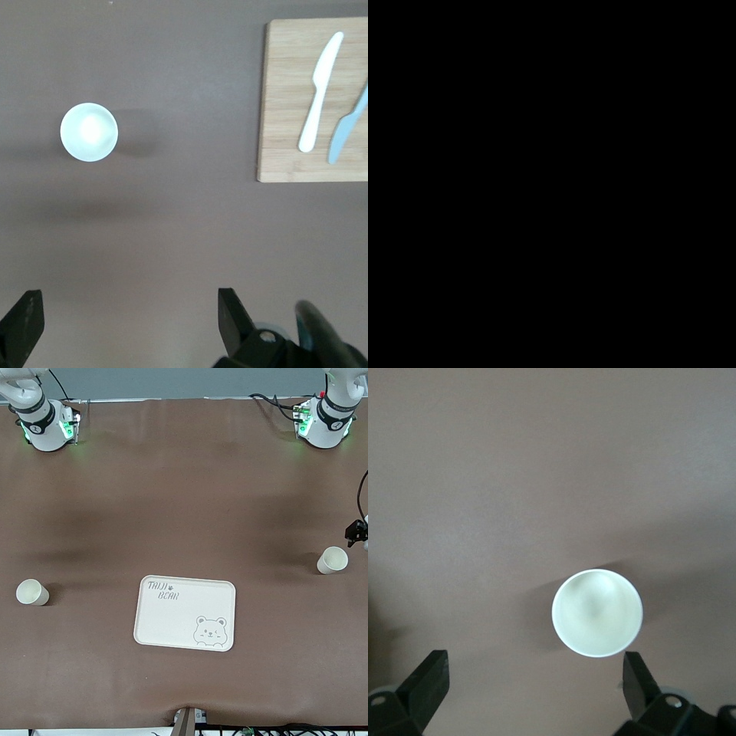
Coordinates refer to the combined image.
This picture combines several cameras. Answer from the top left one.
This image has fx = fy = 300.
Q1. need to line up on the wooden cutting board located at (324,99), how much each way
A) left 0.277 metres; up 0.155 metres
B) right 0.277 metres; up 0.155 metres
C) left 0.277 metres; down 0.155 metres
D) right 0.277 metres; down 0.155 metres
A1. B

Q2. How much more forward travel do the fingers need to be level with the wooden cutting board located at (324,99)?
A) 0.608 metres
B) 0.296 metres
C) 2.559 metres
D) 1.247 metres
A2. B

